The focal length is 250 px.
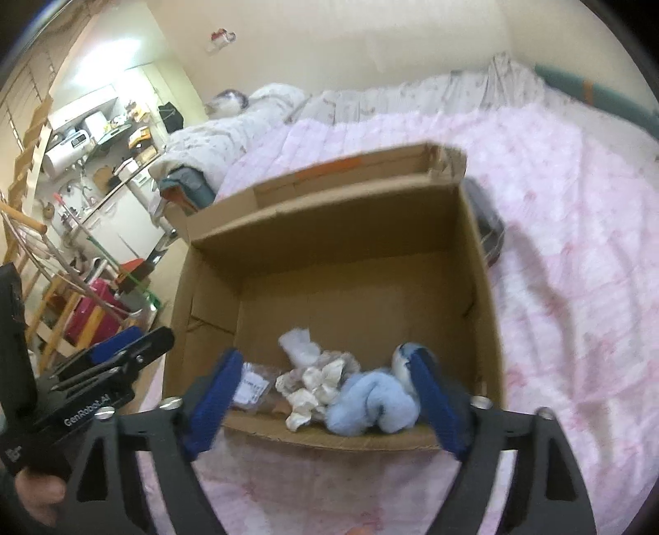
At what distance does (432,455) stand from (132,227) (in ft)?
9.48

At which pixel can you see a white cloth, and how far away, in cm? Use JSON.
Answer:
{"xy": [298, 345], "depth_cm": 25.0}

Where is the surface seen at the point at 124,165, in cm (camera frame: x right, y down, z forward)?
(-215.4, -127.3, 181.0)

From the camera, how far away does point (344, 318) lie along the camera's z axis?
0.27 meters

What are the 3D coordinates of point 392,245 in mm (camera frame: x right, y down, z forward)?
(67, -42, 256)

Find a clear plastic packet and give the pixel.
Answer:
(251,385)

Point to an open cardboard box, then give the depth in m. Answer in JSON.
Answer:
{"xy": [338, 230], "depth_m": 0.239}

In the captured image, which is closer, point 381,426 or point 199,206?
point 381,426

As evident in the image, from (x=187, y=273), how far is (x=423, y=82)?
4.473ft

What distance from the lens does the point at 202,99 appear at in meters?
1.26

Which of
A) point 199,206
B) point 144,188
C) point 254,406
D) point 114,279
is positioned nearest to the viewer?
point 254,406

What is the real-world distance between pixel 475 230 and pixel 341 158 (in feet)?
0.85

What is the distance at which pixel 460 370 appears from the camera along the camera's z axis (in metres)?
0.20

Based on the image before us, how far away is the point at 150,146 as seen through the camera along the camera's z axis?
7.039 ft

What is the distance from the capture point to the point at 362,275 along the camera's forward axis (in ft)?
0.93

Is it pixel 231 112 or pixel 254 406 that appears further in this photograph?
pixel 231 112

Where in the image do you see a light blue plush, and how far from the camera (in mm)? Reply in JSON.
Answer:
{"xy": [370, 405], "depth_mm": 153}

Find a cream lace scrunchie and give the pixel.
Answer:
[317,382]

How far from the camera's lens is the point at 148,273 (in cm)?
145.8

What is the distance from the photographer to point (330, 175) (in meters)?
0.36

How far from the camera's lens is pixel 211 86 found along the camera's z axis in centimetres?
118.5
